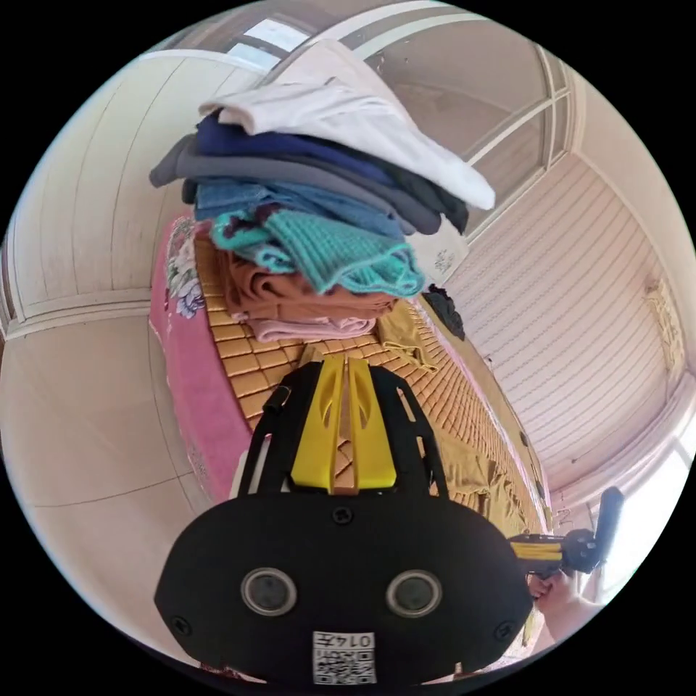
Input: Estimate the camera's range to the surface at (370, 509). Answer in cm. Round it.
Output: Its depth is about 5cm.
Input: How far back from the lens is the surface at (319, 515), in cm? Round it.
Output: About 5cm.
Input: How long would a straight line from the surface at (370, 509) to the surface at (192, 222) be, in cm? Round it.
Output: I get 59cm.
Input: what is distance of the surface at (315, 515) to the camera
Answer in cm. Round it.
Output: The surface at (315, 515) sits about 5cm away.
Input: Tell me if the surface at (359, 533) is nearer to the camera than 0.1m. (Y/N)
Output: Y.
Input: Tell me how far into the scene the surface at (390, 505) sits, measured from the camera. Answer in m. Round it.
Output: Approximately 0.05m.
